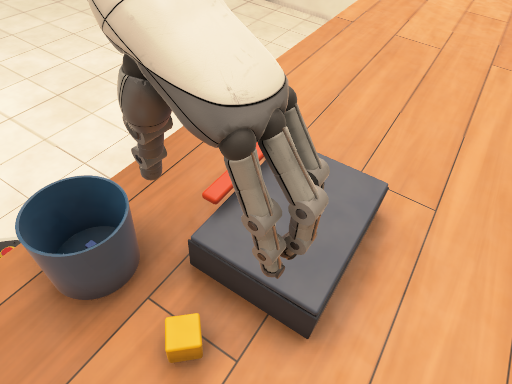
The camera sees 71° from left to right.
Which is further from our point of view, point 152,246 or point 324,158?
point 324,158

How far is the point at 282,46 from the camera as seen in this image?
284.1 centimetres

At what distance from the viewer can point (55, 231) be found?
16.12 inches

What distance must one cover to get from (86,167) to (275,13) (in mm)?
2367

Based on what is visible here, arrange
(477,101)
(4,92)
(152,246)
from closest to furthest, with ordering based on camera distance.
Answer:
(152,246) < (477,101) < (4,92)

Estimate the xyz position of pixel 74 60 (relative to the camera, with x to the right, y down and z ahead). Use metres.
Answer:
(-1.241, -0.899, 2.459)

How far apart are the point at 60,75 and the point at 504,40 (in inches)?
93.69

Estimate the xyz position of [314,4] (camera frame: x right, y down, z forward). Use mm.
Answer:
(529, -1696, 3255)

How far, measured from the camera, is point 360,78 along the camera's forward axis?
0.770 m

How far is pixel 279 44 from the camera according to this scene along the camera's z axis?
2862 millimetres

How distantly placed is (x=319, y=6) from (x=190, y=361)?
11.416 ft

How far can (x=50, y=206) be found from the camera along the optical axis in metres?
0.390

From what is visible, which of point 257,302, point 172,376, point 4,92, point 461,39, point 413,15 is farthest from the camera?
point 4,92

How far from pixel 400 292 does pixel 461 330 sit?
0.236 ft

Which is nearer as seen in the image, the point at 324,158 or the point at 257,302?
the point at 257,302

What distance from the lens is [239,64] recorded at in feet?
0.567

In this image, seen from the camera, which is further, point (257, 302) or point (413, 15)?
point (413, 15)

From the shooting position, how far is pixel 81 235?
43.7 centimetres

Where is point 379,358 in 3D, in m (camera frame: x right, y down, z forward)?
(0.128, 0.172, 0.373)

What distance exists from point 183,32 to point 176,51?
0.034ft

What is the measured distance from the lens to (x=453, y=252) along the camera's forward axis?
1.551 feet

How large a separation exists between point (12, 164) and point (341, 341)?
6.215ft

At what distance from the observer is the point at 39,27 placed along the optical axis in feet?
9.027
